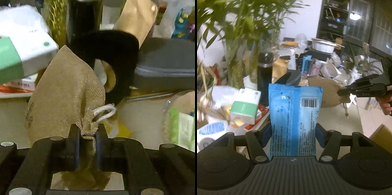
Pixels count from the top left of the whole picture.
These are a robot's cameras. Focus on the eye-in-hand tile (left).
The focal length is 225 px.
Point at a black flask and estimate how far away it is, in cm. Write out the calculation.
Position in the image: (86, 8)
Edges: (68, 3), (102, 6)
Span in pixels = sqrt((102 - 68)^2 + (6 - 3)^2) = 34 px
Physical span ≈ 6.2 cm
Distance from the camera = focal length * physical span / span in pixels = 225 * 6.2 / 34 = 41.0 cm
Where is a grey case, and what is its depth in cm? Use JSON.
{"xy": [174, 65], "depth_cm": 43.1}
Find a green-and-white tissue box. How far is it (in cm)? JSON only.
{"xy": [18, 56], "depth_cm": 40.6}
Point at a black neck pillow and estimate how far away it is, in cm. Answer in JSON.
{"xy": [114, 59], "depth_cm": 38.4}
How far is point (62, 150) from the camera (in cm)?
9.4
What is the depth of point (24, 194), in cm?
5.5
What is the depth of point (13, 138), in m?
0.362
